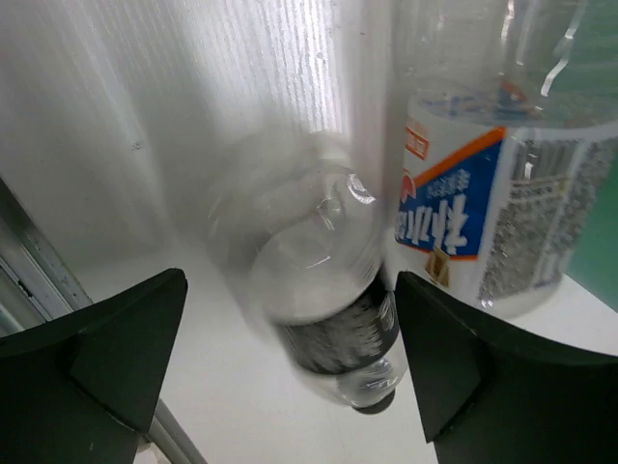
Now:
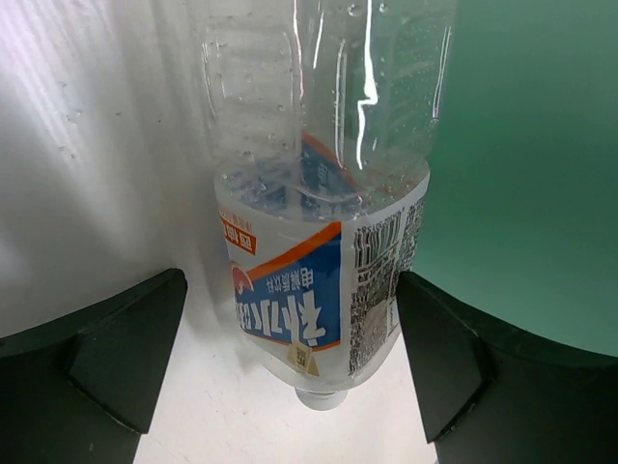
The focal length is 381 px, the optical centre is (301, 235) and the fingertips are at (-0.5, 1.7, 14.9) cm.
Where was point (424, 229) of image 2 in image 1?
[606, 187]
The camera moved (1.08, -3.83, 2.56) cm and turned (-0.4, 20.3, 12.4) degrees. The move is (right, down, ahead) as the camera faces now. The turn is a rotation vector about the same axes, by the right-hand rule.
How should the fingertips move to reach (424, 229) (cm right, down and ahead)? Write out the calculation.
In image 1: (606, 187)
Lens distortion: small
Corrected for the turn = (606, 187) rotated by (0.4, -20.3, -12.4) degrees = (415, 153)
Parallax in y = 153 − 229 = -76 px
Pixels from centre = 153 − 235 = -82 px
Depth = (focal length × move down − pixels from centre × move ahead) ÷ parallax = (381 × (-3.83) − (-82) × 2.56) ÷ (-76) = (-1459.23 − (-209.92)) ÷ (-76) = -1249.31 ÷ (-76) = 16.4 cm
Right of the camera = (x − centre x) × depth ÷ focal length = (424 − 301) × 16.4 ÷ 381 = 5.3 cm
Down from the camera = (y − centre y) × depth ÷ focal length = (229 − 235) × 16.4 ÷ 381 = -0.3 cm
From the fingertips = (right, down, depth) − fingertips = (5.3, -0.3, 16.4) − (-0.5, 1.7, 14.9) = (5.8, -2.0, 1.5) cm
Would the fingertips close on that exact spot? no
